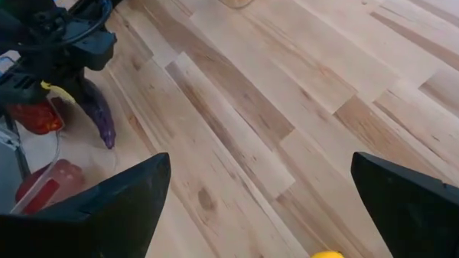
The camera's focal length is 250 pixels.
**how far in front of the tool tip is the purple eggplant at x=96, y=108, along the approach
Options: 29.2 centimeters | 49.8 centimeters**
29.2 centimeters

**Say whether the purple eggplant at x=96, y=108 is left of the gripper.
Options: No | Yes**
Yes

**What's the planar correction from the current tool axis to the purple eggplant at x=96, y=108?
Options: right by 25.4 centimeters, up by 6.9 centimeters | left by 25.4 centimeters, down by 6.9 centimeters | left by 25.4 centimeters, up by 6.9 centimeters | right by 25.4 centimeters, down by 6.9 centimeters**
left by 25.4 centimeters, down by 6.9 centimeters

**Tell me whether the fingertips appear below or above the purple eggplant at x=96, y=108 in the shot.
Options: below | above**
below

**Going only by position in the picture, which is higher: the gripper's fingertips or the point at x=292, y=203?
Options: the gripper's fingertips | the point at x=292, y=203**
the gripper's fingertips

